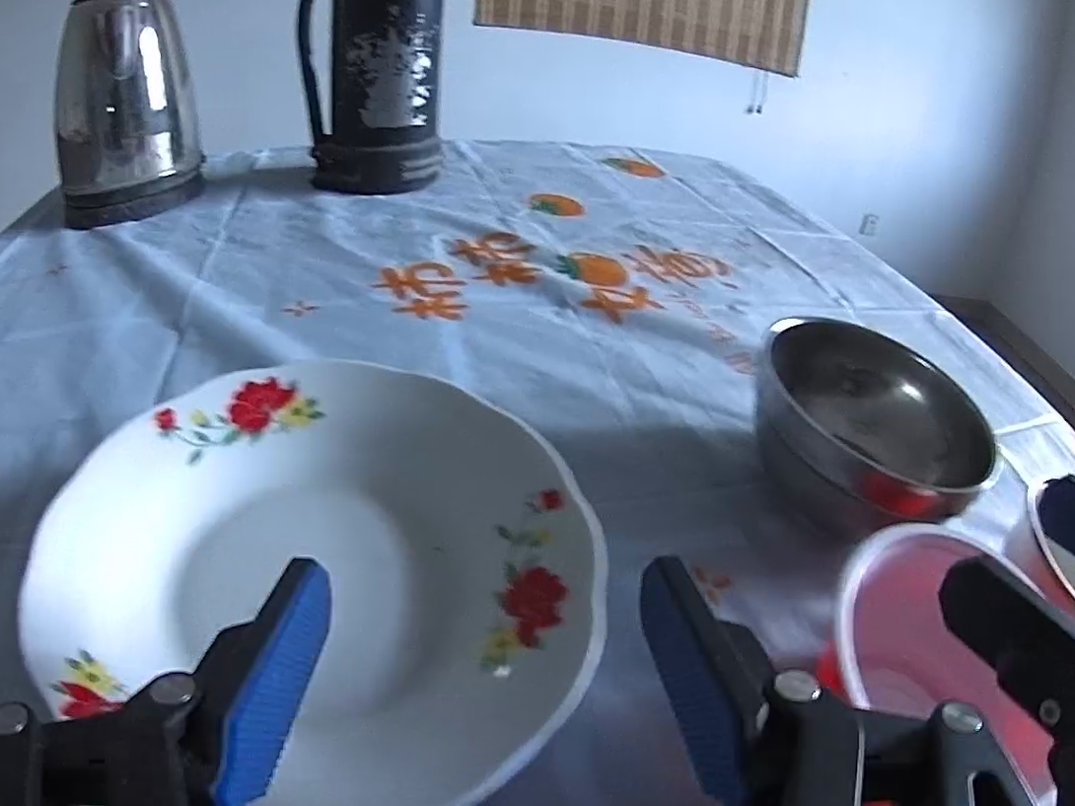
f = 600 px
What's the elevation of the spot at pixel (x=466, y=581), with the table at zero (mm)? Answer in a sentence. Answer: It's 19 mm up.
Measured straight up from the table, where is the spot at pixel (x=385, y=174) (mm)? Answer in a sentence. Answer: It's 20 mm up.
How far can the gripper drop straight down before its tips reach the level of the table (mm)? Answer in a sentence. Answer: I'd estimate 71 mm.
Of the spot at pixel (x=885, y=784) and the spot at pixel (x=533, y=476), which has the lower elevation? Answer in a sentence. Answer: It's the spot at pixel (x=533, y=476).
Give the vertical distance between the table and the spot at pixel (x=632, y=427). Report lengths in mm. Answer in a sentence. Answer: It's 0 mm up.
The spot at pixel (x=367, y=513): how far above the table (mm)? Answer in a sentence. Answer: Its height is 15 mm.
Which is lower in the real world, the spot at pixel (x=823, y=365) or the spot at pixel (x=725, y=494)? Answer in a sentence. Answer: It's the spot at pixel (x=725, y=494).
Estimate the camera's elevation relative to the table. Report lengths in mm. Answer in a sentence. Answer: The camera is at 179 mm.
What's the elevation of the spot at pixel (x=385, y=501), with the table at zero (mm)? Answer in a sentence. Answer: It's 17 mm up.
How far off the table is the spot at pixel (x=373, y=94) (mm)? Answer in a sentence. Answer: Its height is 98 mm.
